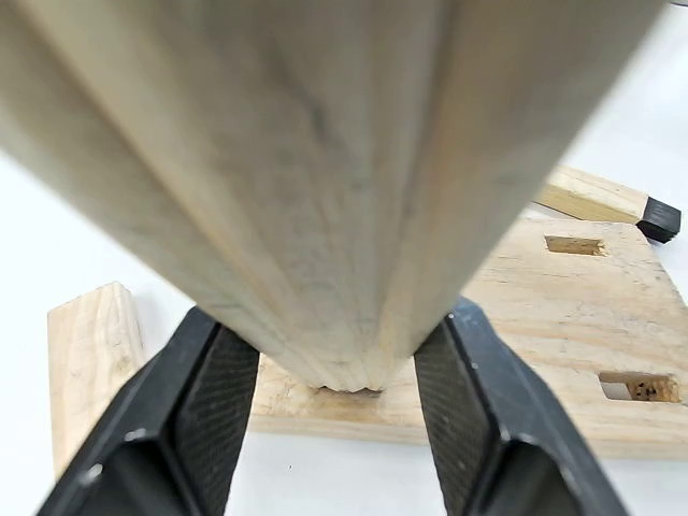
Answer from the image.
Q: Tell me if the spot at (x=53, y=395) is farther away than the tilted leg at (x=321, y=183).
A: Yep
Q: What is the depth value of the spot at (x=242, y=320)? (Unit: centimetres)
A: 6.4 centimetres.
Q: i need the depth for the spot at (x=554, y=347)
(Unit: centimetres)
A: It's 11.6 centimetres away.
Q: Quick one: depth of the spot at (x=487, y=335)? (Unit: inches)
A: The camera is 2.5 inches from the spot at (x=487, y=335).
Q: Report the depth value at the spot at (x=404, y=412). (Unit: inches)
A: Roughly 4.3 inches from the viewpoint.
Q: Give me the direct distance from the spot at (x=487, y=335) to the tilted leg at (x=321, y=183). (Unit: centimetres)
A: Around 4.5 centimetres, point to point.
